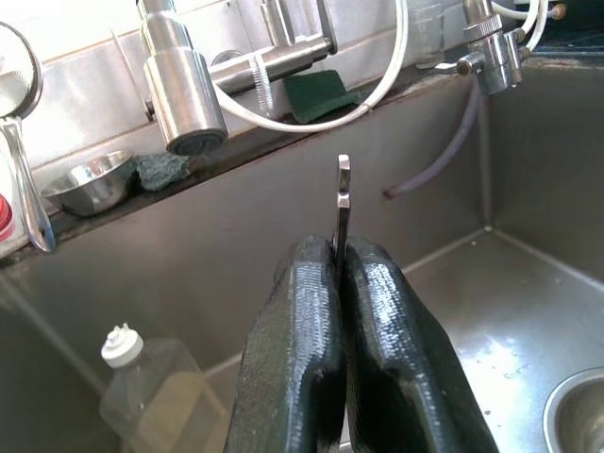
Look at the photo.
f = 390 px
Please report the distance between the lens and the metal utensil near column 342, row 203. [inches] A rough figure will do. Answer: About 3 inches.
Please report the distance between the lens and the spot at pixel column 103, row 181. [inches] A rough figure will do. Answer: About 13 inches.
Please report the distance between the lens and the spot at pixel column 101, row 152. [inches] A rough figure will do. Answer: About 14 inches.
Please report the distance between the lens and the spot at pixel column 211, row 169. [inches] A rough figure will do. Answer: About 14 inches.
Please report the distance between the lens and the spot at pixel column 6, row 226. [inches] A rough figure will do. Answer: About 12 inches.
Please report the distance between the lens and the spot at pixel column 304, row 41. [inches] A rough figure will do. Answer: About 14 inches.
